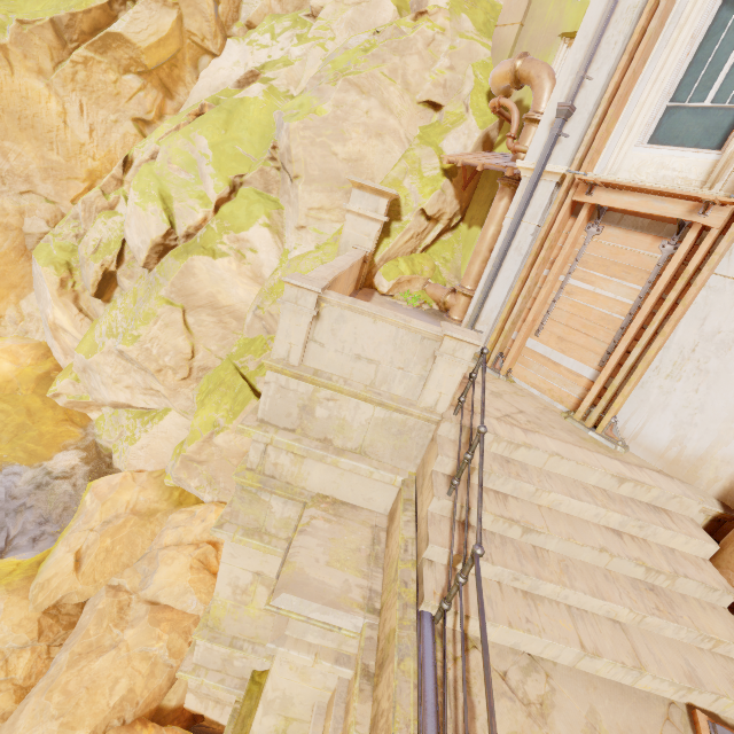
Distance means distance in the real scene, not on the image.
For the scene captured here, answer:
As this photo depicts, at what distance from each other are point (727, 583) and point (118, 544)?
41.5 feet

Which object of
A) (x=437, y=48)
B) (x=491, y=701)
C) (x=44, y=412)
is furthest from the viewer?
(x=44, y=412)

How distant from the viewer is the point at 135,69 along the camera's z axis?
1161cm

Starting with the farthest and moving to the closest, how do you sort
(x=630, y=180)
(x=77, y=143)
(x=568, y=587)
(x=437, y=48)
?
(x=77, y=143) > (x=437, y=48) > (x=630, y=180) > (x=568, y=587)

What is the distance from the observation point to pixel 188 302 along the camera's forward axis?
36.7ft

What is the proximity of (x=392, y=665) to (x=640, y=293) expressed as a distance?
5.95 metres

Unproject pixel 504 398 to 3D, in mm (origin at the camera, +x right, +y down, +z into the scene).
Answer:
(2327, 535, 6230)

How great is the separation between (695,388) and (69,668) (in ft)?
41.6

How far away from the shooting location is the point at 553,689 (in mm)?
3225

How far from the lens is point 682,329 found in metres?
5.28

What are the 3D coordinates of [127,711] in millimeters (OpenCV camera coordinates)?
(-4747, 6841, 7285)

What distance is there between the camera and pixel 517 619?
3465 millimetres

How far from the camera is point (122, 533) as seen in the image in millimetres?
10297

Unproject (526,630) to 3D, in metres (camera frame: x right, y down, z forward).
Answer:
(1.48, 2.44, 3.40)

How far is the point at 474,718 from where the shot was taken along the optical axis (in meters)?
2.86

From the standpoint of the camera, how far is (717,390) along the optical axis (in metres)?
5.03

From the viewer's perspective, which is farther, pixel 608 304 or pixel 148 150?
pixel 148 150

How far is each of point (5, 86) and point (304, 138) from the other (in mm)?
9206

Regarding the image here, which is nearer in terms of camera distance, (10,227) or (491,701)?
(491,701)

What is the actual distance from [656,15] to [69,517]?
18.7 meters

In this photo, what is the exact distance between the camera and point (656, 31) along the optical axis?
5.23 meters

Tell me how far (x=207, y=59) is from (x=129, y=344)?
10.00m

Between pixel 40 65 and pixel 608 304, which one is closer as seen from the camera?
pixel 608 304
